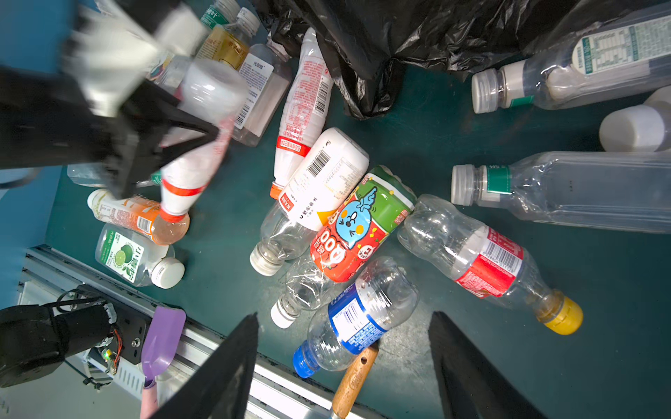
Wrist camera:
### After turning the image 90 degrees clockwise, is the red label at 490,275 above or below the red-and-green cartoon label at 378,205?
below

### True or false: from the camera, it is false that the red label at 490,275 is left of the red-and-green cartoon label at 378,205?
true

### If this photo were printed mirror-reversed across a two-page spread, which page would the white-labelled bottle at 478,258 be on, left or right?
left

